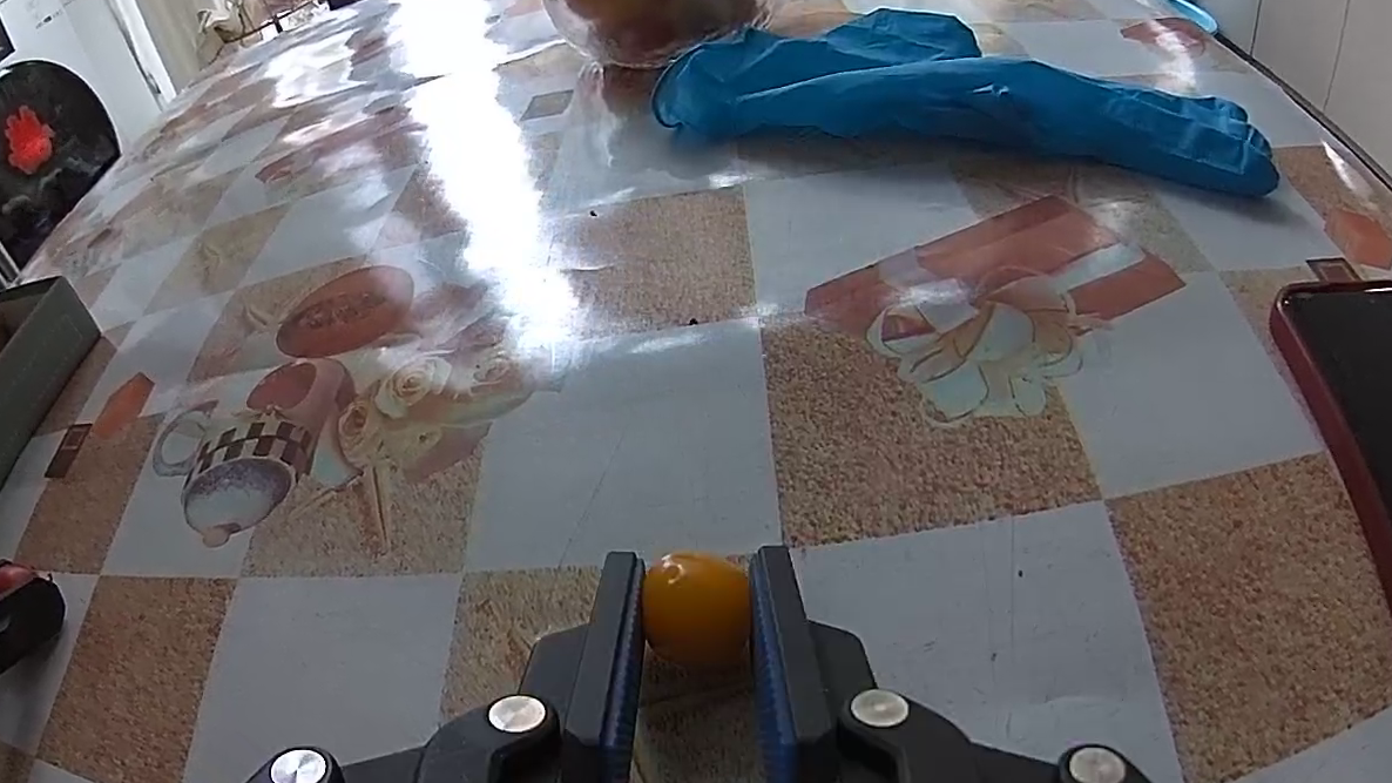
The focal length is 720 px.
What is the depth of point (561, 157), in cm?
25.4
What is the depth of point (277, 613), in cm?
14.2
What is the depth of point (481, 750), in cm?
7.1
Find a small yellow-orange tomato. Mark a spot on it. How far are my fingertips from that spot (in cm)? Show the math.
Where the fingertips would meet: at (696, 594), depth ≈ 12.9 cm
Small yellow-orange tomato: at (697, 608), depth ≈ 11.0 cm
Ahead = object depth − fingertip depth = 11.0 − 12.9 = -1.9 cm
Right of the fingertips ≈ 0.0 cm
Down from the fingertips ≈ -0.3 cm
Distance = √(ahead² + right² + down²) = √((-1.9)² + 0.0² + (-0.3)²) = 1.9 cm
